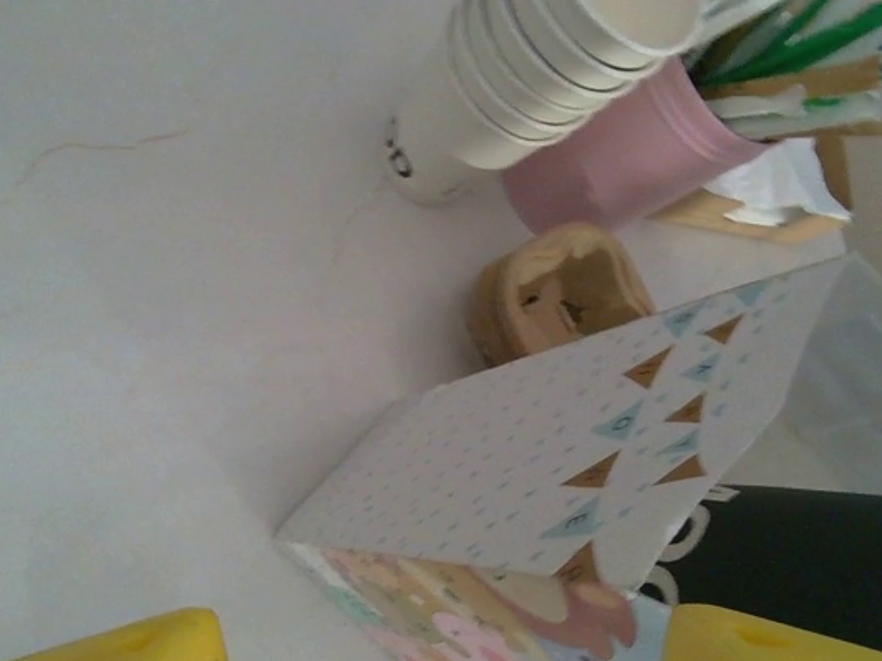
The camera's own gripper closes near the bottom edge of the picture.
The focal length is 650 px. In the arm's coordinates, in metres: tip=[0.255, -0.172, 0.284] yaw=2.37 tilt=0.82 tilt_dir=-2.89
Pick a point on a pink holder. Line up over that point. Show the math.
Pink holder: pixel (649, 149)
Where the gripper would land: (184, 573)
Offset right in the picture ~ 0.215 m
Offset up in the picture ~ 0.230 m
Picture right, in the arm's axes = (cos(yaw), sin(yaw)) = (cos(2.37), sin(2.37)) = (-0.717, 0.697)
Picture up, in the arm's axes = (-sin(yaw), cos(yaw)) = (-0.697, -0.717)
Move = offset right * picture right + offset up * picture up = 0.215 * (-0.717, 0.697) + 0.230 * (-0.697, -0.717) = (-0.314, -0.015) m
New position = tip + move = (0.255, -0.172) + (-0.314, -0.015) = (-0.059, -0.187) m
Length of the move = sqrt((-0.314)**2 + (-0.015)**2) = 0.314 m
Lined up before the move (within 0.02 m)? 0.314 >= 0.02, so no
